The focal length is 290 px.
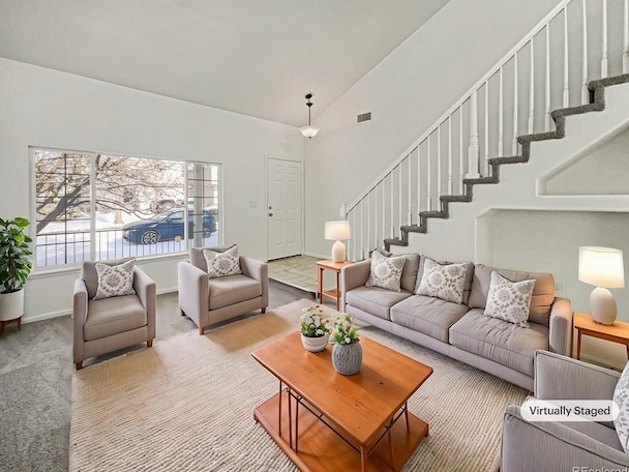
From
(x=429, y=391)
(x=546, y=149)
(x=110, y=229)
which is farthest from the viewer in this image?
(x=110, y=229)

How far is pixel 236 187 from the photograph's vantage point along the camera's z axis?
5.26 m

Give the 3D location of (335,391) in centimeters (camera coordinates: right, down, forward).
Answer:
(11, 83, 157)

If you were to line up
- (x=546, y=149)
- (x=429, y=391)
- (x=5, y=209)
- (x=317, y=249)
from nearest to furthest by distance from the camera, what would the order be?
(x=429, y=391) → (x=546, y=149) → (x=5, y=209) → (x=317, y=249)

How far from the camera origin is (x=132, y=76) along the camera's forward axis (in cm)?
373

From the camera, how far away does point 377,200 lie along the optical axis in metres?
4.37

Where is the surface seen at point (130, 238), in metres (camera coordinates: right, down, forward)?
(-2.73, 0.04, 4.26)

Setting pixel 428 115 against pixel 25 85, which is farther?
pixel 428 115

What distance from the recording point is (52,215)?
3.57 metres

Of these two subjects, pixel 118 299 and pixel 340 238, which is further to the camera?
pixel 340 238

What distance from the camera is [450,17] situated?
414 cm

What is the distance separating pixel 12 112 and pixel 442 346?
16.6 ft

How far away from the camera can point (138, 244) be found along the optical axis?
4.32 meters

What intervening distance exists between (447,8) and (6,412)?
20.9 feet

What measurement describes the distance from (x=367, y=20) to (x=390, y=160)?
6.68 ft

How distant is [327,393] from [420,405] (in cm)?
93

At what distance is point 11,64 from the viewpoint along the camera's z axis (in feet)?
10.2

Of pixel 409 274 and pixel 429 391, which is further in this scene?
pixel 409 274

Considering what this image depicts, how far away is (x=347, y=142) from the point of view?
5.56 meters

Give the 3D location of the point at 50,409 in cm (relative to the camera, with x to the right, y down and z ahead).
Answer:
(-183, 120, 199)

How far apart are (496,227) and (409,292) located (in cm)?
129

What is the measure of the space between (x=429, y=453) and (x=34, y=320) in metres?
4.33

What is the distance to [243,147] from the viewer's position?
5308mm
